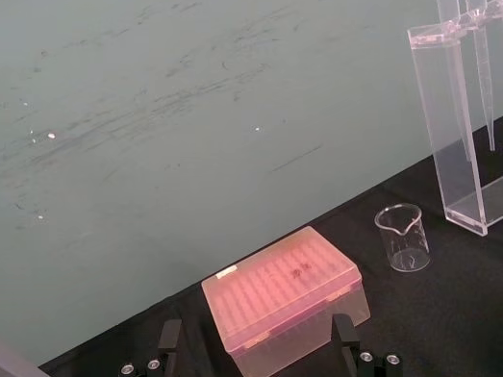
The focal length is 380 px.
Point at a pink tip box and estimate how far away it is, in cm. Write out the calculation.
Position in the image: (282, 294)
Endpoints: (220, 337), (356, 265)
Size in pixels = sqrt((356 - 220)^2 + (337 - 265)^2) = 154 px
Physical size: about 11.7 cm
Depth = focal length * physical size / size in pixels = 380 * 11.7 / 154 = 28.9 cm
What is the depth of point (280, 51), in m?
0.640
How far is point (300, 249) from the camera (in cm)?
34.1
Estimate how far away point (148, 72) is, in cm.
58.8
